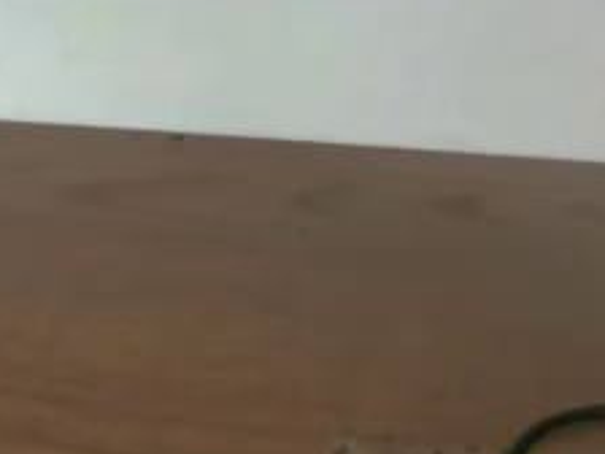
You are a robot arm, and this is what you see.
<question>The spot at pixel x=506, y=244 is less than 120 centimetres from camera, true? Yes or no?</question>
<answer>Yes.</answer>
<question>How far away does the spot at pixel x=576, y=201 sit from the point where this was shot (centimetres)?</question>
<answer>Roughly 57.3 centimetres.</answer>
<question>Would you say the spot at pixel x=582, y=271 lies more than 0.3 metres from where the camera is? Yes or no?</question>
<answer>Yes.</answer>
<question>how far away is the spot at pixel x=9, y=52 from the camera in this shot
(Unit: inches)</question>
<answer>23.0 inches or so.</answer>
